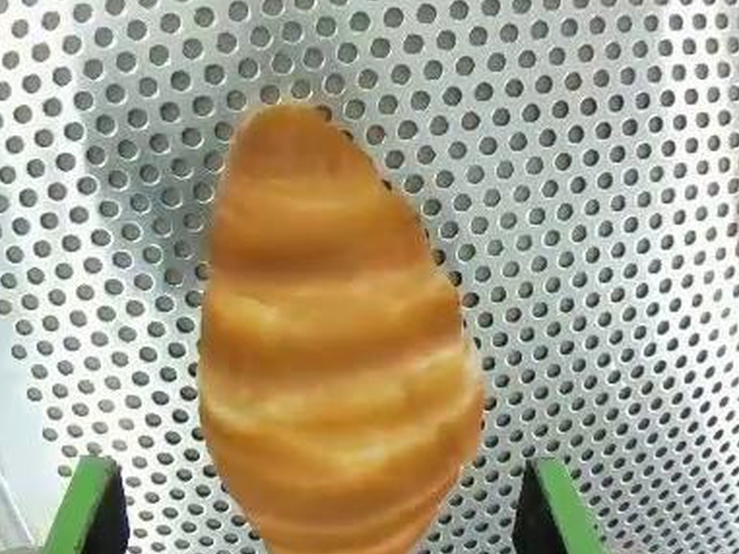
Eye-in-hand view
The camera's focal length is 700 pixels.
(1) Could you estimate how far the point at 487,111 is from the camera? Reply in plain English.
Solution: From the lens, the point at 487,111 is about 0.171 meters away.
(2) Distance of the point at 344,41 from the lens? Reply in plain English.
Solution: From where the picture was taken, the point at 344,41 is about 0.160 meters away.
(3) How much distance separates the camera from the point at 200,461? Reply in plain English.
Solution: From the lens, the point at 200,461 is about 0.198 meters away.
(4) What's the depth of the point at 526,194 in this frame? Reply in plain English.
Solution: The distance between the lens and the point at 526,194 is 0.183 meters.
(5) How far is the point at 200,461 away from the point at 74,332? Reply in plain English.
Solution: The actual distance between the point at 200,461 and the point at 74,332 is close to 0.054 meters.
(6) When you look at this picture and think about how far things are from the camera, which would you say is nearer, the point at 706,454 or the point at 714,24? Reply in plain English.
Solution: Of the point at 706,454 and the point at 714,24, the one in front from the camera's view is the point at 714,24.
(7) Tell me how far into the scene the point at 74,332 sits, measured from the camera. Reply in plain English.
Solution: The point at 74,332 appears at a camera distance of 0.177 meters.
